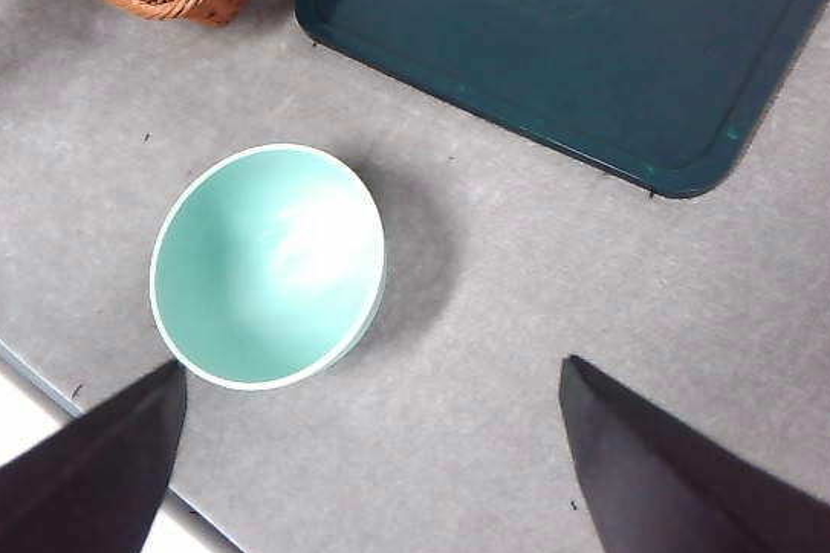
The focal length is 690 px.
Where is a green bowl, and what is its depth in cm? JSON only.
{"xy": [271, 268], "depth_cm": 38.7}
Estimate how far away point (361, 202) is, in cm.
36.0
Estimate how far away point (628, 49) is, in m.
0.363
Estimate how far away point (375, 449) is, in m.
0.339
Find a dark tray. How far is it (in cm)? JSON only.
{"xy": [575, 3], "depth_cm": 38.0}
